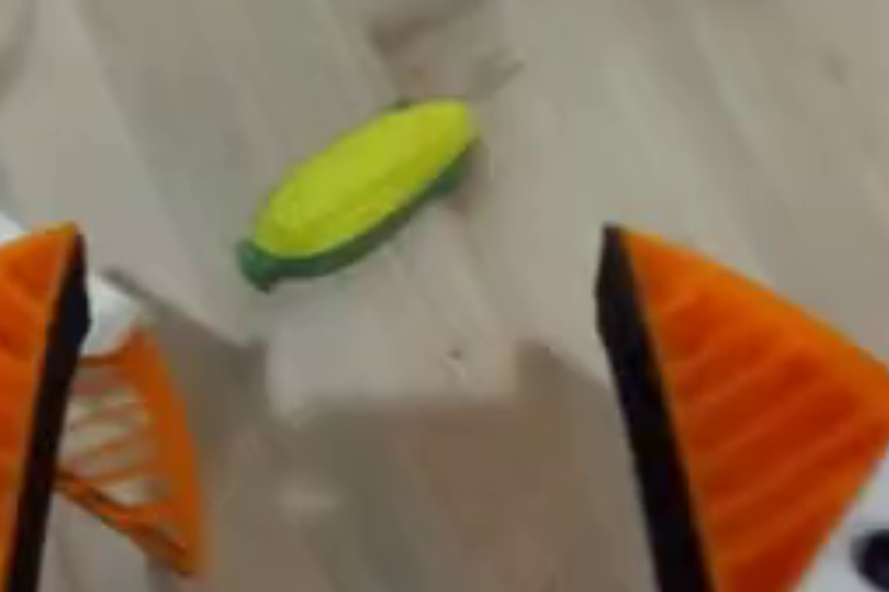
What is the length of the yellow-green vegetable at its widest or tallest, whichever is longer? Reply in plain English.
=> Roughly 9.6 cm at its longest.
8 cm of clearance, enough for the yellow-green vegetable? Write 1 for yes and 0 for no.
=> 1
